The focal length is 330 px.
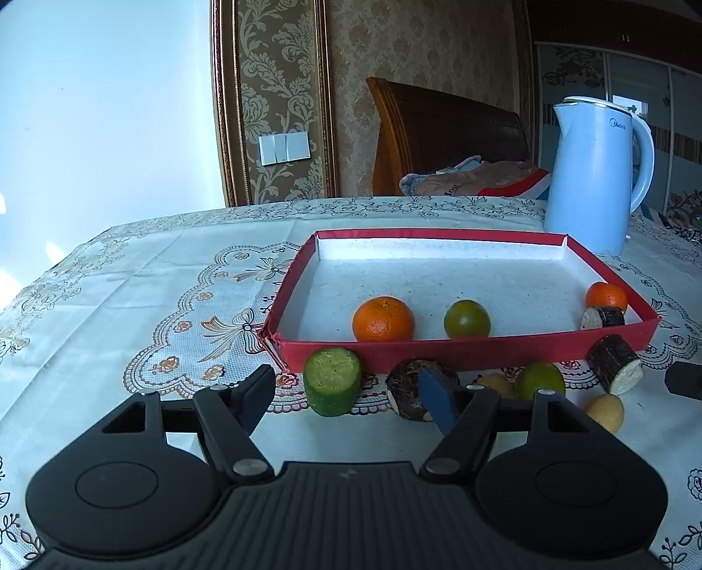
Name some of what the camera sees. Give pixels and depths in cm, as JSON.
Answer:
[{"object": "red tray", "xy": [461, 355], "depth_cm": 19.5}]

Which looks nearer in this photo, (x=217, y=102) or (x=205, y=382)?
(x=205, y=382)

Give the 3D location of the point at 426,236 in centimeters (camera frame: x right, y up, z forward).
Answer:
(8.8, 6.1, 35.7)

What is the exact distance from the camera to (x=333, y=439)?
0.170 metres

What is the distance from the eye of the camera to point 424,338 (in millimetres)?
243

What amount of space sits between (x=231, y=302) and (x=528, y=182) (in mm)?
1614

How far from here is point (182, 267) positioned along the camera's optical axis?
385 millimetres

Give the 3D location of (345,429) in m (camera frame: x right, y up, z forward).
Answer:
(-0.001, -0.078, 0.176)

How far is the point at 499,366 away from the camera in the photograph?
0.667 ft

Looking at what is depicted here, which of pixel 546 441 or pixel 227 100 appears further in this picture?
pixel 227 100

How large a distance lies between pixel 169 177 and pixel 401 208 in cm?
62.6

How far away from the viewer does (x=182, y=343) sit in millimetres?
249

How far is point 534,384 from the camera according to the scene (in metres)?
0.160

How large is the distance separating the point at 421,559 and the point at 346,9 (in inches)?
55.68

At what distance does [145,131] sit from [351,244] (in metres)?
0.714

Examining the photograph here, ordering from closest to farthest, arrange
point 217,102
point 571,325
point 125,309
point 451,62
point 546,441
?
point 546,441 < point 571,325 < point 125,309 < point 217,102 < point 451,62

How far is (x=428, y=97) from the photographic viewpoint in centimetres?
129.7

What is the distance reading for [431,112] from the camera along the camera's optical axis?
130.2cm
